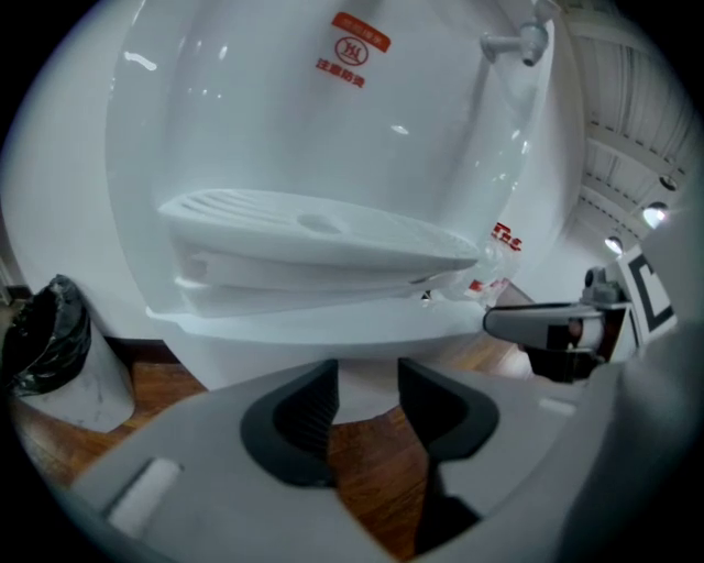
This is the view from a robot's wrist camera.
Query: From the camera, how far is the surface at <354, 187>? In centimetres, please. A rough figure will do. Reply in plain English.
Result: Looking through the camera, the surface at <354, 187> is about 9 centimetres away.
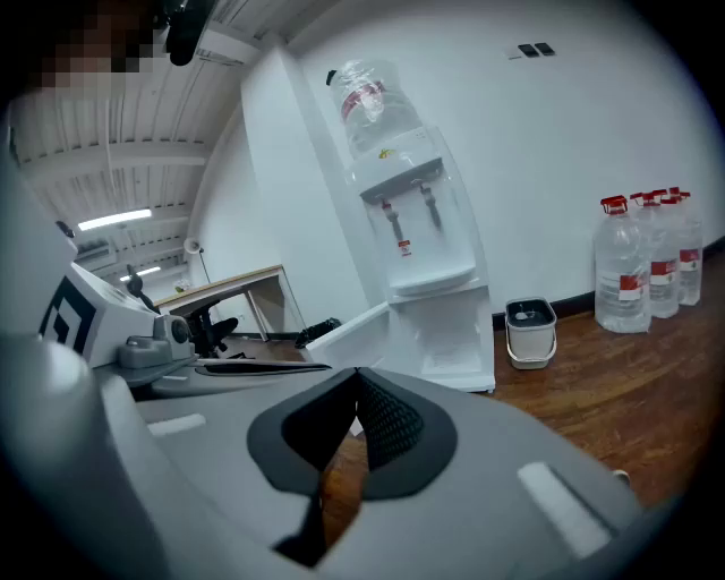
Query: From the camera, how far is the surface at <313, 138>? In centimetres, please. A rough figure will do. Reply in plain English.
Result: Looking through the camera, the surface at <313, 138> is about 67 centimetres away.
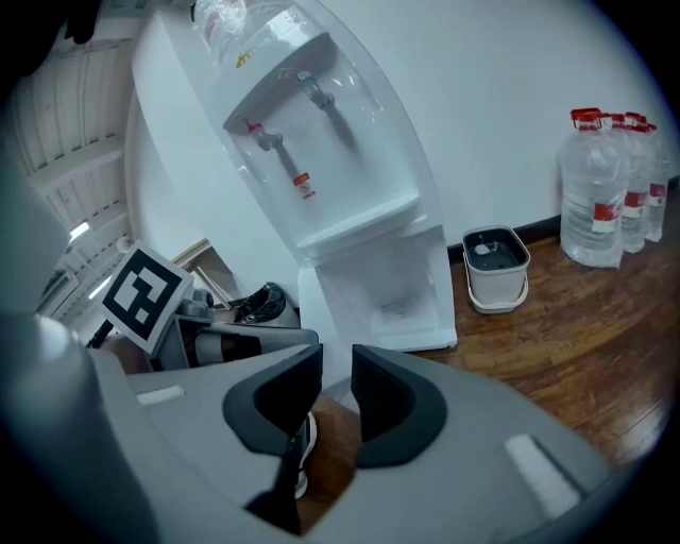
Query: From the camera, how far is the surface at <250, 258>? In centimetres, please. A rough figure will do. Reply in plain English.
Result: Looking through the camera, the surface at <250, 258> is about 68 centimetres away.
